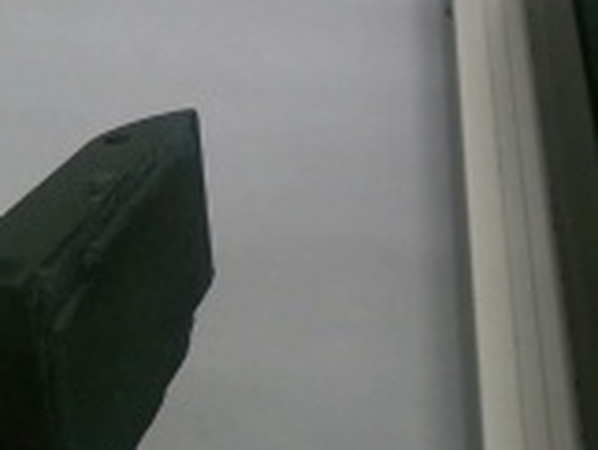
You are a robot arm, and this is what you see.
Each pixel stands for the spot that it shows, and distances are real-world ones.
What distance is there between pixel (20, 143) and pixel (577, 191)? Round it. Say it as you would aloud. ten centimetres
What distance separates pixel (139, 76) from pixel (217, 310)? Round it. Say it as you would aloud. five centimetres
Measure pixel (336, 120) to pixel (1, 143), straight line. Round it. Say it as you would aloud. six centimetres
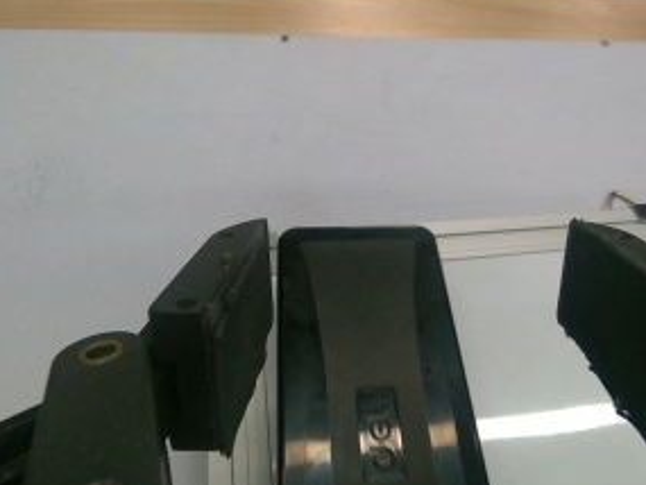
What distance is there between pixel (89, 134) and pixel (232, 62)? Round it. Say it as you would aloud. eight centimetres
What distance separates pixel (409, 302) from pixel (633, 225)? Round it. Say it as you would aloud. twelve centimetres
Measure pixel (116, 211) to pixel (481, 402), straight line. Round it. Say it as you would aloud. fifteen centimetres
